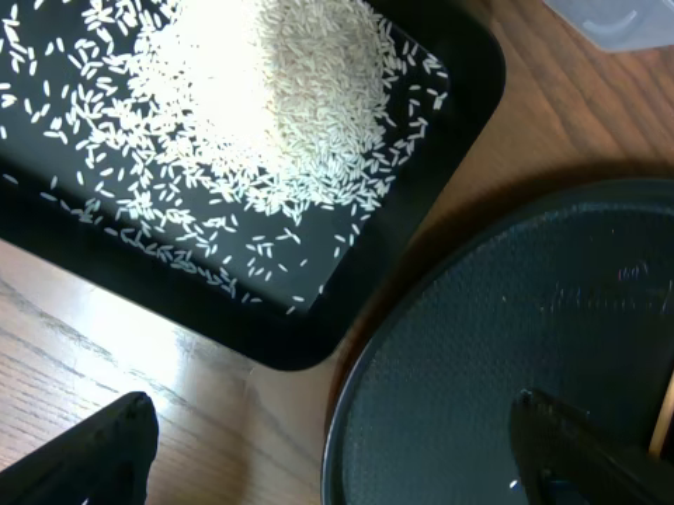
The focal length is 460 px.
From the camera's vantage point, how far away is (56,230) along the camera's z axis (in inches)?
8.62

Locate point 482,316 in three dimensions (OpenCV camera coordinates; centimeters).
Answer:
(8.9, 3.9, 28.1)

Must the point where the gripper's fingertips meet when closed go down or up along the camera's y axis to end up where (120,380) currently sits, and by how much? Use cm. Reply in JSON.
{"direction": "down", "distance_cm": 3.9}

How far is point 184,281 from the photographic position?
9.53 inches

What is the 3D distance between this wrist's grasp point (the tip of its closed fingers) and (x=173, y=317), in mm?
148

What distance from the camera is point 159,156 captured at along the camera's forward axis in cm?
22.7

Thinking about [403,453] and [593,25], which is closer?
[593,25]

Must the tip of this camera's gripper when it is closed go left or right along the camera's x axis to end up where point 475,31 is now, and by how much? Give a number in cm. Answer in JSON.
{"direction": "right", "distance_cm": 6.3}

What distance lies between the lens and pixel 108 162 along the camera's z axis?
0.223 m

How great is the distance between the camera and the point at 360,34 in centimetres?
22.7

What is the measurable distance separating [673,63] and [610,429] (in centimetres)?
24.5

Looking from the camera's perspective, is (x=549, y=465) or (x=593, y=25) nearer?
(x=549, y=465)

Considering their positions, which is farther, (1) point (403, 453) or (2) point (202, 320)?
(1) point (403, 453)

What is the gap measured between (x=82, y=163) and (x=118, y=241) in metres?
0.042

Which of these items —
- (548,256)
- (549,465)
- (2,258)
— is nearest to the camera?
(549,465)

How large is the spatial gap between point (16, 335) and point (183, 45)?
0.175 metres

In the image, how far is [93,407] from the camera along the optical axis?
0.258 meters

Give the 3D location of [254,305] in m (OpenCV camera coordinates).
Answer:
(-0.046, 0.030, 0.256)

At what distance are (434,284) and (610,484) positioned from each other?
0.673ft

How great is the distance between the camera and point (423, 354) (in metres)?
0.280

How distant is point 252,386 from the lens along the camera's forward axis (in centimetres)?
27.2

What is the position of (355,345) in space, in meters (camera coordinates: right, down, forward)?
(0.012, 0.057, 0.277)

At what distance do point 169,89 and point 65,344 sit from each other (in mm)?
148

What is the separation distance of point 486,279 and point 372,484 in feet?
0.509

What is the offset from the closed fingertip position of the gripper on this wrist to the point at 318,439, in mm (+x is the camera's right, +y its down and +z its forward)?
(-11, 86, 195)

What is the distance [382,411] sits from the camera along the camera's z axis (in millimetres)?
287

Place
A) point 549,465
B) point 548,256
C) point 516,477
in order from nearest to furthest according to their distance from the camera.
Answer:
1. point 549,465
2. point 548,256
3. point 516,477
